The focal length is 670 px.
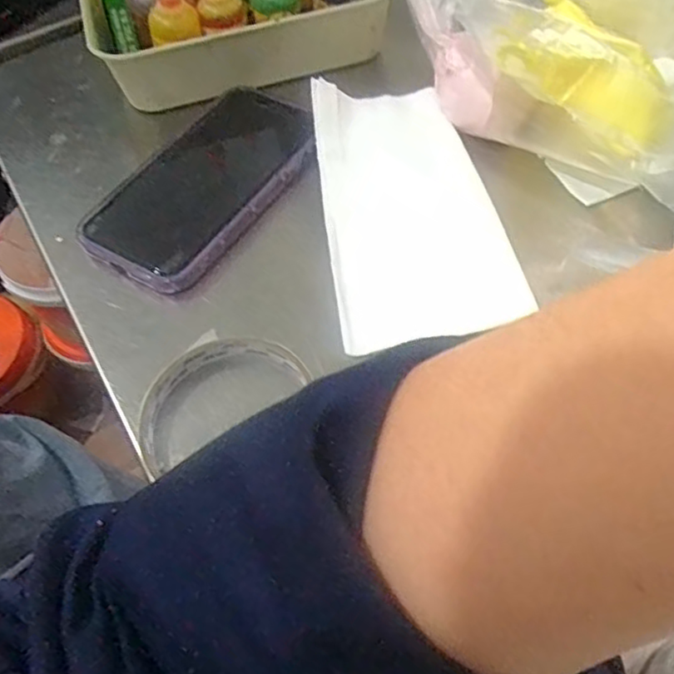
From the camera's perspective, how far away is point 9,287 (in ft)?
3.049

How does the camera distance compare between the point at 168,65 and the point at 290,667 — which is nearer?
the point at 290,667

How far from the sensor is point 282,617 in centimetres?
20.7

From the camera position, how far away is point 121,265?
359mm

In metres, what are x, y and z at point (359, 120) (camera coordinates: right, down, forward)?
(0.014, -0.133, 0.410)

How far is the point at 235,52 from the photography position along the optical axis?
43.3cm

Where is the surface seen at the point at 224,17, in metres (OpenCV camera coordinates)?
(-0.070, -0.199, 0.414)

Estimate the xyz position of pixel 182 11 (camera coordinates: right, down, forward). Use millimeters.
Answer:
(-92, -195, 399)

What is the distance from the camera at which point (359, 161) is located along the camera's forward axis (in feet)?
1.312

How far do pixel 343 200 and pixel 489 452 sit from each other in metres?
0.296

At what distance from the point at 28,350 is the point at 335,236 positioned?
2.646 feet

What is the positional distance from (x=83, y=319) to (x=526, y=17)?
26.7 cm

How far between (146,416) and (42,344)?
31.38 inches

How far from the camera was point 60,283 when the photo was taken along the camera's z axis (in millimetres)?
366

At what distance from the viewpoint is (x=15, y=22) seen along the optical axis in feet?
1.871

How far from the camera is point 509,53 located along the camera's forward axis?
1.068ft

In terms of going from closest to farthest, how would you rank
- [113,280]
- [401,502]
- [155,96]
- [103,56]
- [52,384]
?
[401,502] → [113,280] → [103,56] → [155,96] → [52,384]

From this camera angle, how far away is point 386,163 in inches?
16.18

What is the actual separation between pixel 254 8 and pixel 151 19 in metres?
0.064

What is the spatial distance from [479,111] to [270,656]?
0.309m

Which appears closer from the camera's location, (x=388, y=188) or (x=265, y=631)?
(x=265, y=631)

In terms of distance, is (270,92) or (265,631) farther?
(270,92)

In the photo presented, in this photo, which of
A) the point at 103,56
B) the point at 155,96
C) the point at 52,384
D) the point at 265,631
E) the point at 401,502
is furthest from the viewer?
the point at 52,384
